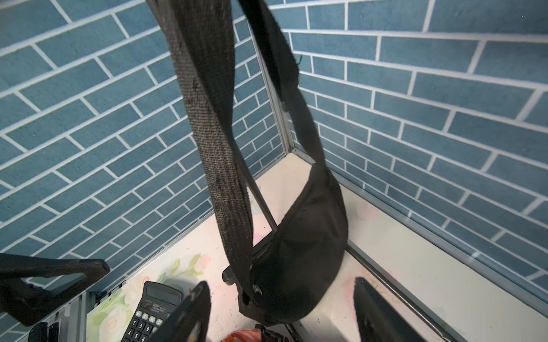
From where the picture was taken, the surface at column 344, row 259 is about 0.419 meters away.
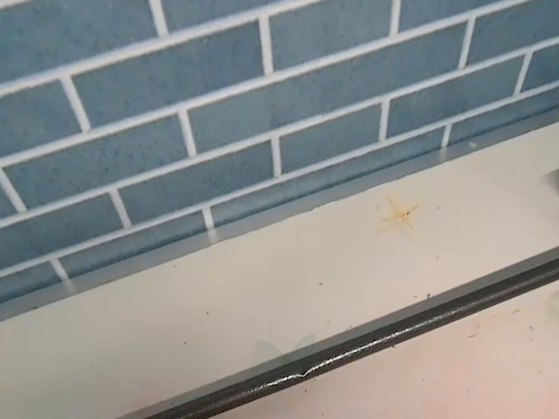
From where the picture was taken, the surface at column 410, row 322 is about 0.326 meters away.
